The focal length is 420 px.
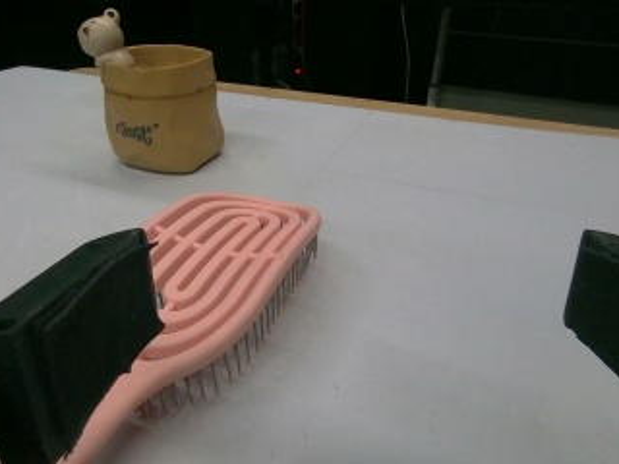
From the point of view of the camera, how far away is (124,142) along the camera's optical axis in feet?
0.998

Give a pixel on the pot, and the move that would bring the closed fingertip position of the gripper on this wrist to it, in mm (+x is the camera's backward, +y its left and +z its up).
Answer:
(159, 107), offset (-170, 112, 89)

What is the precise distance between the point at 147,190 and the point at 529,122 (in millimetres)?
384

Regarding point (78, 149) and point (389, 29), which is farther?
point (389, 29)

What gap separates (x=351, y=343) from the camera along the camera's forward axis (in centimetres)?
17.9

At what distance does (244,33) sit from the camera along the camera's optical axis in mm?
1670

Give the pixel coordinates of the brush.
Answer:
(221,261)

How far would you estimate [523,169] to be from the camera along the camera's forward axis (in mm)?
310

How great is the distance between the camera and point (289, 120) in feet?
1.334

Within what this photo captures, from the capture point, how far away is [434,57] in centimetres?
154.7

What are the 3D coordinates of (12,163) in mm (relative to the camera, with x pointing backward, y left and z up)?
(-334, 231, 54)

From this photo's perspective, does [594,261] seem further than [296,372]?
No

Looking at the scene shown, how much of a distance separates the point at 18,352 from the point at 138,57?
1.007 ft

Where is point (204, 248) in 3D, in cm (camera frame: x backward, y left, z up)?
(-17.6, 4.4, -0.7)

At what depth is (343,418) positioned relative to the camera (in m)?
0.150

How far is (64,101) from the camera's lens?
0.464m

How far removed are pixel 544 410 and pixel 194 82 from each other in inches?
10.59

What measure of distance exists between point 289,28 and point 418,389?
6.508 feet

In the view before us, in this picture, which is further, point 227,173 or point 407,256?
point 227,173
